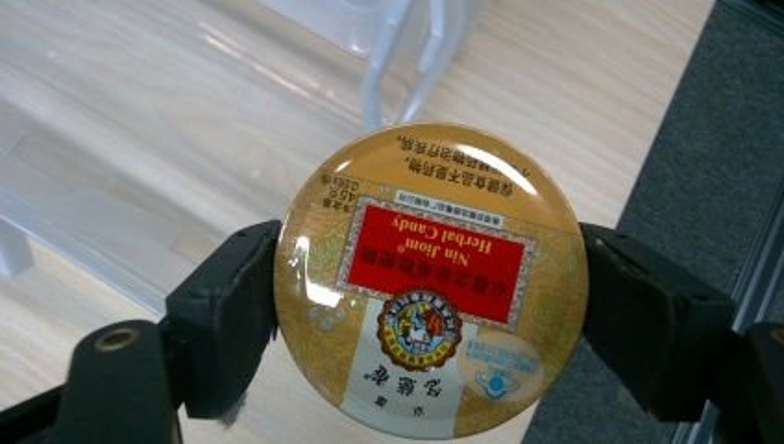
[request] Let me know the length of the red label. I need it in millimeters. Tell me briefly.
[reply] Estimated 32 mm.
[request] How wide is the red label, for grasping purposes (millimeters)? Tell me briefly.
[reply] 12 mm
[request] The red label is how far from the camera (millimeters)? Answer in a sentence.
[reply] It's 77 mm away.
